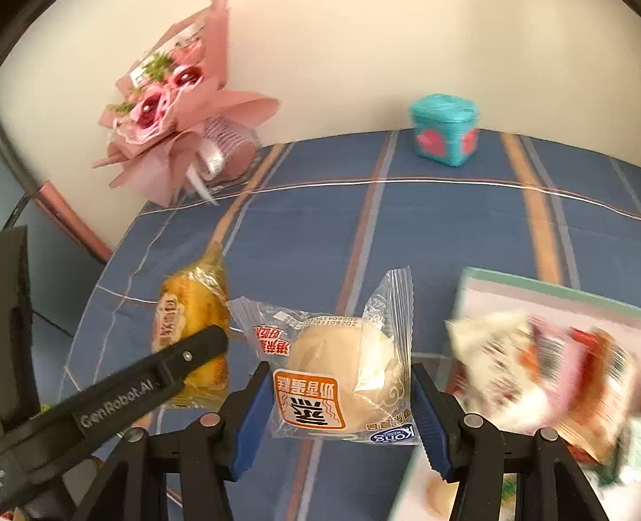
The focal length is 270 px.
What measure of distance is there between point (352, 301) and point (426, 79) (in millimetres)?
381

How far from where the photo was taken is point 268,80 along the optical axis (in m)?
0.423

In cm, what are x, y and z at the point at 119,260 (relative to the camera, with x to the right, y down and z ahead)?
(-46.7, -1.7, 51.0)

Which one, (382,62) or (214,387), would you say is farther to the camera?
(382,62)

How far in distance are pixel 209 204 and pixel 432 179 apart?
15.21 inches

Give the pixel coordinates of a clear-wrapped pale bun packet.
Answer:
(334,373)

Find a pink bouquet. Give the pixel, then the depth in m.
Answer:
[169, 115], 0.275 m

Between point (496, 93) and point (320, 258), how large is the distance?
1.323 ft

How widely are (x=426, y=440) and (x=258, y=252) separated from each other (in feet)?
1.016

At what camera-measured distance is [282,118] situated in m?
0.488

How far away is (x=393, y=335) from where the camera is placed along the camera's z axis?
10.1 centimetres

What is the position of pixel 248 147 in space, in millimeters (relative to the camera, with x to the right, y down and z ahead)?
(-139, -218, 480)

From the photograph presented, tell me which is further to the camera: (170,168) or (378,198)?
(170,168)

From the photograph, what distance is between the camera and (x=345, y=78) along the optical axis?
395 mm

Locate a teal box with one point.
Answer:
(445,129)

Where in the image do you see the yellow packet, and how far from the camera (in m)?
[191, 311], 0.167 m

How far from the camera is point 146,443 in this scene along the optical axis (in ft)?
0.178

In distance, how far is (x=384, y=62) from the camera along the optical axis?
1.158ft

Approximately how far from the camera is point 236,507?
0.543 ft

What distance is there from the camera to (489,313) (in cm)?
20.7

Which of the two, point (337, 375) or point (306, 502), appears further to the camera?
point (306, 502)
